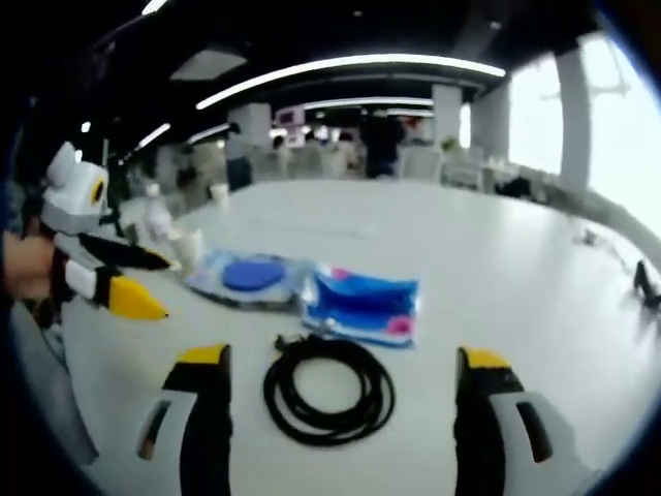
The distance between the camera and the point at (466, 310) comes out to 245mm.
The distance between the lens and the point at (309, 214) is 586mm.
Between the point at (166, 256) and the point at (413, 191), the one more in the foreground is the point at (166, 256).
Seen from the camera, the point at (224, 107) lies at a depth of 4149mm.
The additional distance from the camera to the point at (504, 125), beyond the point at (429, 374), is 2651mm.
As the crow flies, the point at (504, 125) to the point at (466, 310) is 4712mm.
